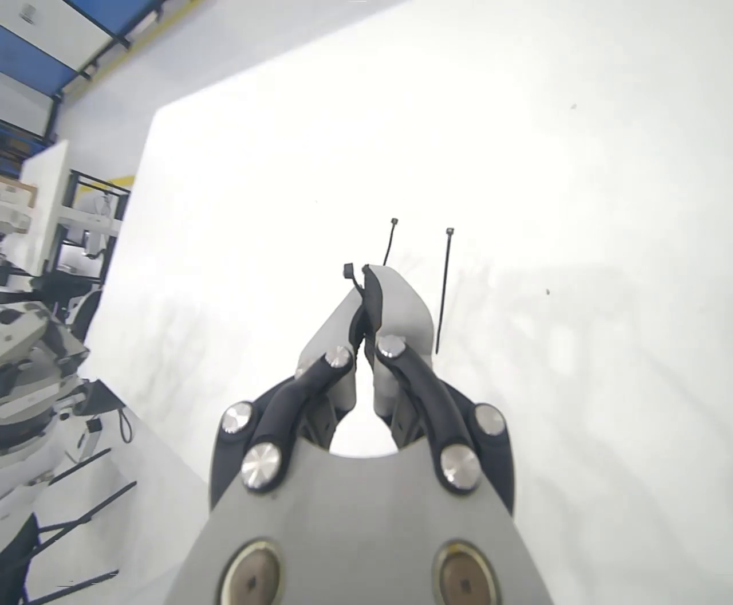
- Say how far pixel <414, 180> is from pixel <668, 116>. Use centimetres.
- 16.6 centimeters
- How far does the camera sit from pixel <259, 56> in centimetres?
- 151.1 centimeters
- camera to pixel <568, 325> distance pls
Use centimetres.
- 17.5 centimeters
- Which is nearer to us in this shot, pixel <668, 116> or pixel <172, 36>?
- Pixel <668, 116>
- Which is the far one, pixel <469, 221> or pixel <223, 24>?
- Pixel <223, 24>
